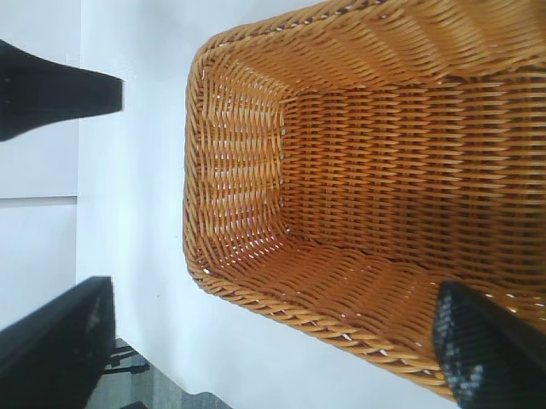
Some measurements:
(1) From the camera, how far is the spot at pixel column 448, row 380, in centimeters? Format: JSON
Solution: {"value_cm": 11.4}
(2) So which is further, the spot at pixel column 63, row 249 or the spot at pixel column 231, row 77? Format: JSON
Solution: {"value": "spot at pixel column 63, row 249"}
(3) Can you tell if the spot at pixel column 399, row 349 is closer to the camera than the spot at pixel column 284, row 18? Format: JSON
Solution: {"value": true}
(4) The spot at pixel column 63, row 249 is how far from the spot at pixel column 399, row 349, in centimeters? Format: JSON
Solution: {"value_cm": 70.6}
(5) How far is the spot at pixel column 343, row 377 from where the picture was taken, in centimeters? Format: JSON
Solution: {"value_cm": 33.0}
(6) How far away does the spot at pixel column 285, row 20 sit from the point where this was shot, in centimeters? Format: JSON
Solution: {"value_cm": 25.2}
